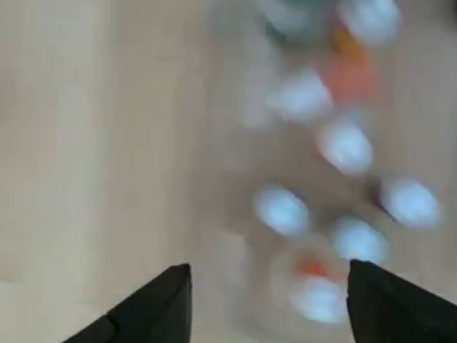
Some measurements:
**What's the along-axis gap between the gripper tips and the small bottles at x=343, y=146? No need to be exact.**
11 cm.

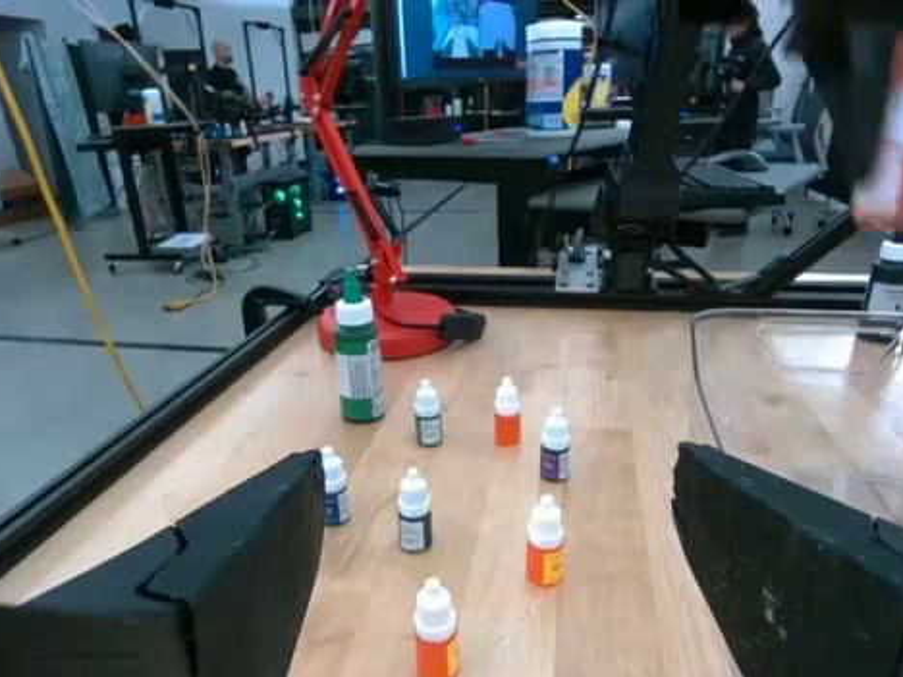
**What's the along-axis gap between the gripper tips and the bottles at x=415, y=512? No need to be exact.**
19 cm.

